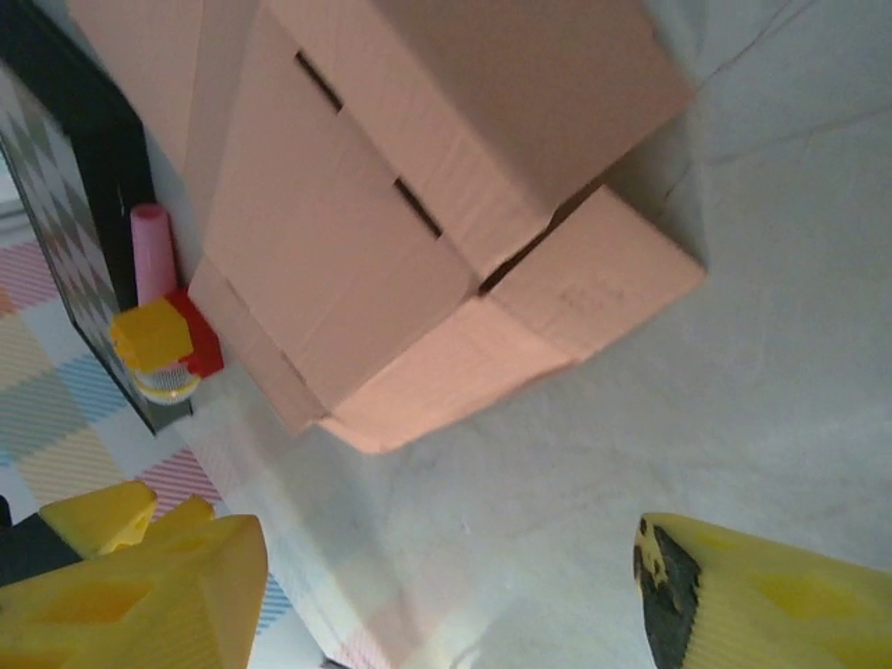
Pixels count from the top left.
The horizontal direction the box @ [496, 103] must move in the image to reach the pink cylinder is left.
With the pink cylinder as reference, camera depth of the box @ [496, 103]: closer.
